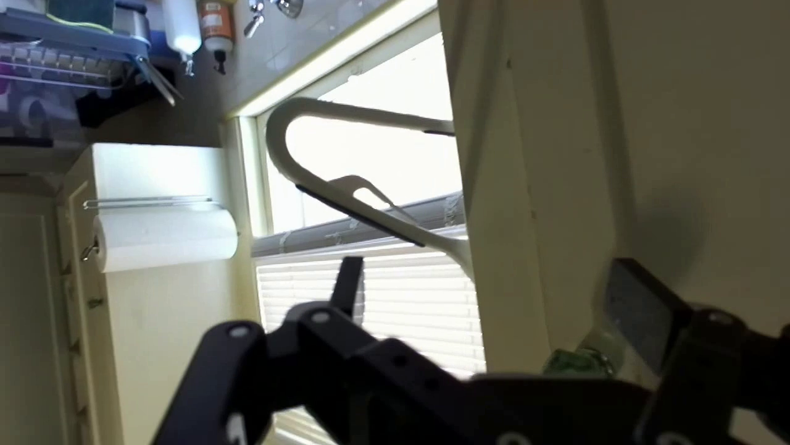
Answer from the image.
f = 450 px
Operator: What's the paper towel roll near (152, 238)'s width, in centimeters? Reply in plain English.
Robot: The paper towel roll near (152, 238) measures 13.0 centimeters across.
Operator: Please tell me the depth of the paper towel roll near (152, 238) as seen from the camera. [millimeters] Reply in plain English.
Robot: The paper towel roll near (152, 238) is at a depth of 1048 millimeters.
